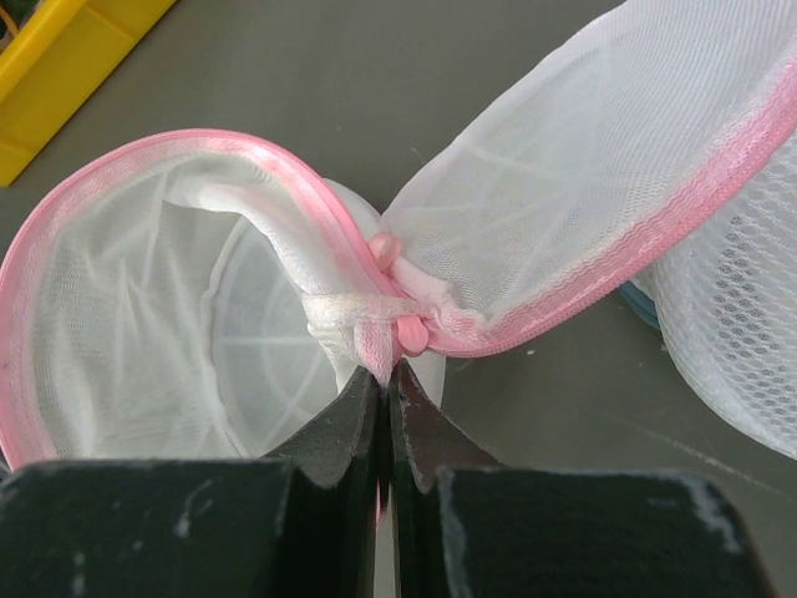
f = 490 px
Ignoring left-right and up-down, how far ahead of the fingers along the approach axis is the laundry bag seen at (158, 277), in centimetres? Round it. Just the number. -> 5
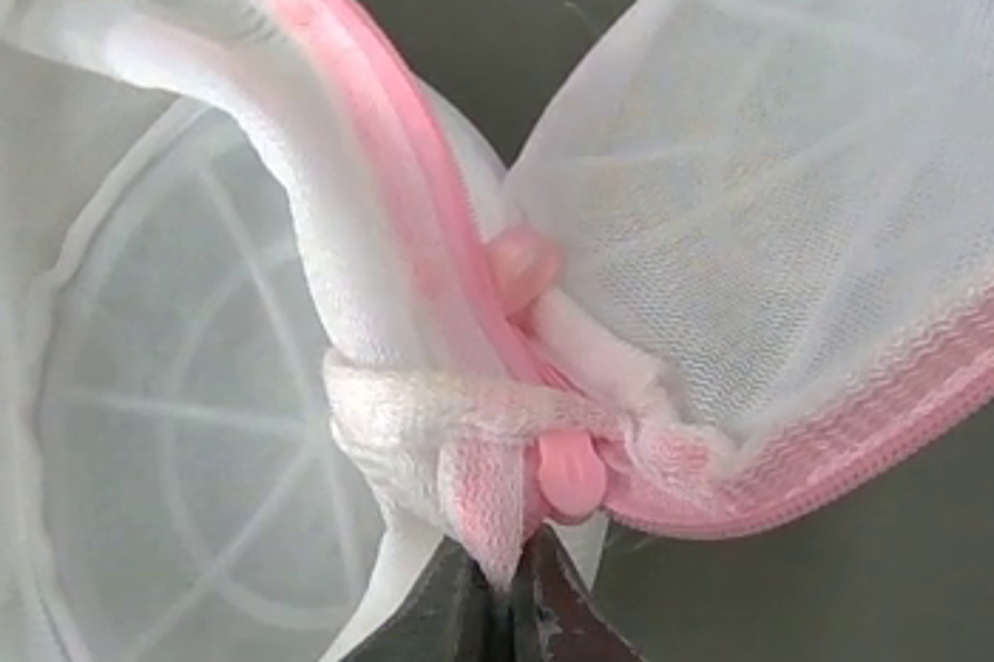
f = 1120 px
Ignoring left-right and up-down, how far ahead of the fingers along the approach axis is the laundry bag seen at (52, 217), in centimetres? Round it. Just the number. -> 9
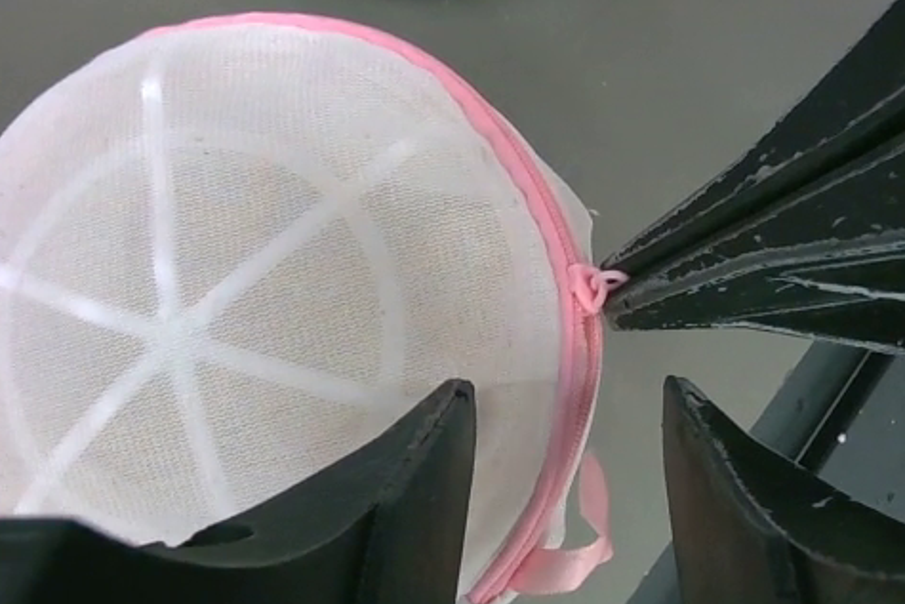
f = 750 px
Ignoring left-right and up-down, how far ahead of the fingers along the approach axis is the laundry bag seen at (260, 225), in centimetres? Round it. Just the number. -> 3
